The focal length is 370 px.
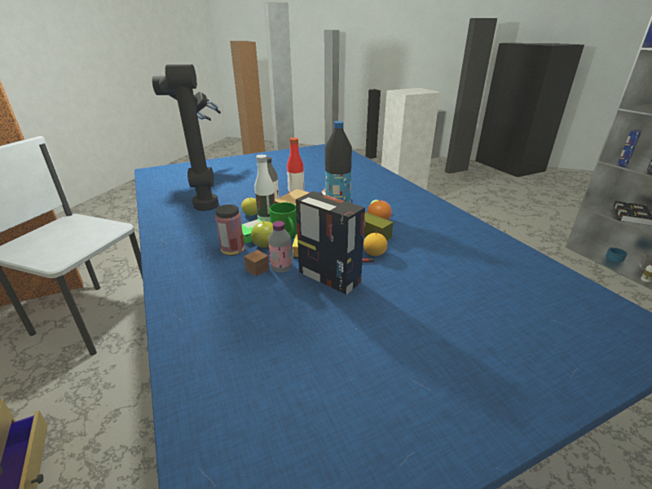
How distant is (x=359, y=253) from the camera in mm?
906

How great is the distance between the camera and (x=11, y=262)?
1.511 metres

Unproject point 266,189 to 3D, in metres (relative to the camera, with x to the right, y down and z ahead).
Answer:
(-0.183, -0.170, 1.157)

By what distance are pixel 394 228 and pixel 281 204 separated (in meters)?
0.374

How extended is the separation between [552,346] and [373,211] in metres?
0.624

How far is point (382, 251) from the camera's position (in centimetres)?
104.7

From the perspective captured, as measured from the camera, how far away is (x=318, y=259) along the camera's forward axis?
93.3 cm

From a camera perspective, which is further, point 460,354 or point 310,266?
point 310,266

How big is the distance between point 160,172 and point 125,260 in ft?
3.141

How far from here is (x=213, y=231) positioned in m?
1.203

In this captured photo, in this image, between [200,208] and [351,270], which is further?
[200,208]

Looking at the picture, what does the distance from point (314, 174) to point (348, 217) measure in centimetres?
89.6

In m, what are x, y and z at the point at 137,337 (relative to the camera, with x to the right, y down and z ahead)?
(-0.901, 0.442, 1.786)

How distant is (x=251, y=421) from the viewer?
627mm

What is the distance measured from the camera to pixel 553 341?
2.564 feet

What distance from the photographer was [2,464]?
4.113ft

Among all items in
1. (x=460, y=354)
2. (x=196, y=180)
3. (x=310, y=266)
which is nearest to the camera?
(x=460, y=354)

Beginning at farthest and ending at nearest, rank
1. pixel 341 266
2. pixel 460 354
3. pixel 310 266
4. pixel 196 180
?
pixel 196 180, pixel 310 266, pixel 341 266, pixel 460 354

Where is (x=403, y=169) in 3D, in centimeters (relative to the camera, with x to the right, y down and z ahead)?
(59.6, -57.1, 286.5)

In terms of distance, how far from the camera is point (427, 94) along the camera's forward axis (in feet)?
8.671

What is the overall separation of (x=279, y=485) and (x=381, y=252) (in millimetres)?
641

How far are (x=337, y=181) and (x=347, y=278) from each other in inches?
17.04

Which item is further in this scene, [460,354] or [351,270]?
[351,270]
